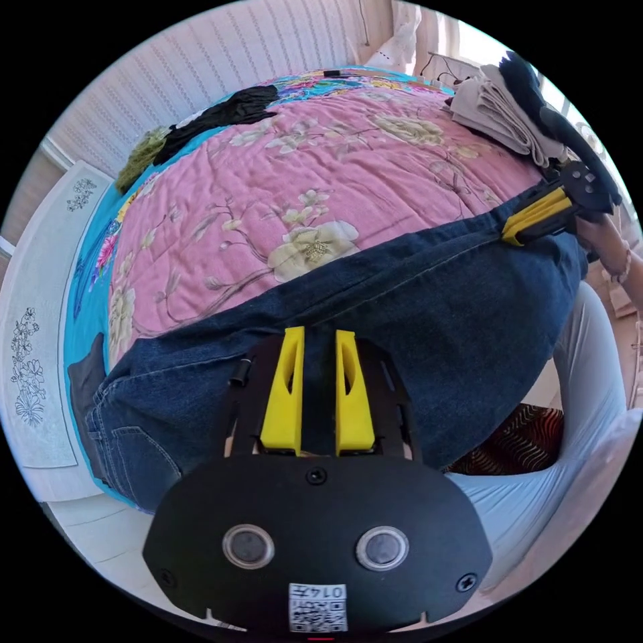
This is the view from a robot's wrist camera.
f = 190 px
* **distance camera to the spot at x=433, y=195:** 0.21 metres
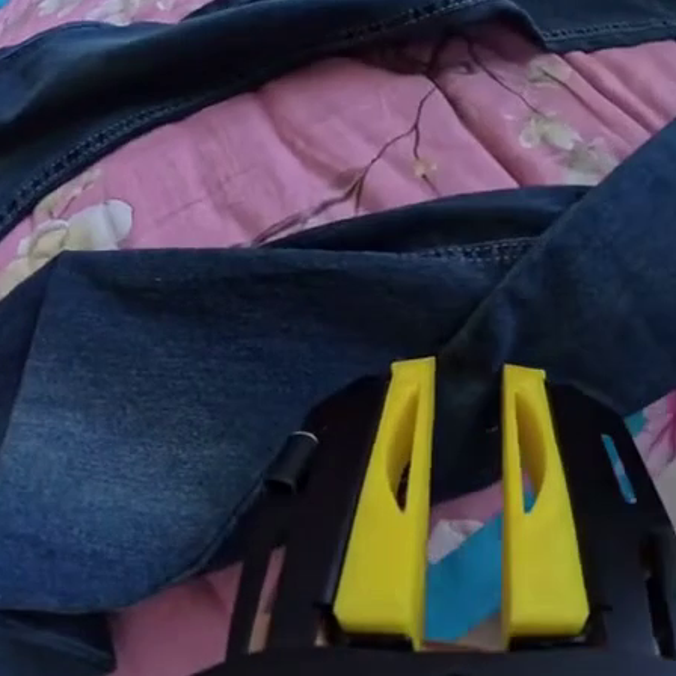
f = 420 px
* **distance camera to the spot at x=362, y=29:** 0.24 metres
